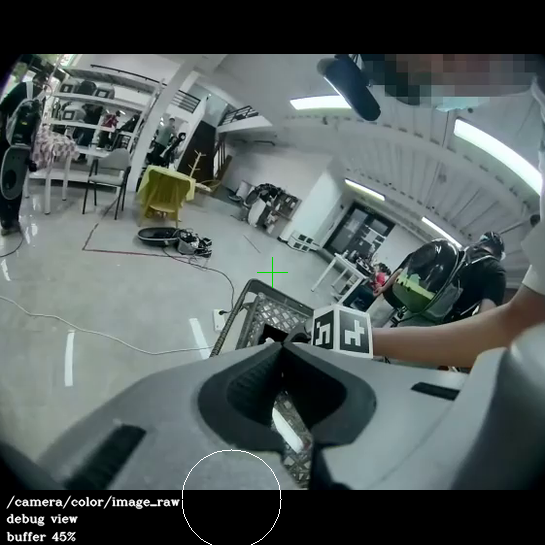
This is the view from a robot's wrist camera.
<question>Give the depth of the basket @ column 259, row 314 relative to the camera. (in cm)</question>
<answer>45</answer>
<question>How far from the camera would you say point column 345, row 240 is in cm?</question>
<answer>491</answer>
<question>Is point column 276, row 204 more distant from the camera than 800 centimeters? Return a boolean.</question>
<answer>false</answer>
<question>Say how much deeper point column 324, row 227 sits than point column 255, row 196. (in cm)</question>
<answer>134</answer>
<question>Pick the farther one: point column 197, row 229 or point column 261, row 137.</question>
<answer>point column 261, row 137</answer>
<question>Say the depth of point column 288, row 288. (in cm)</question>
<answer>212</answer>
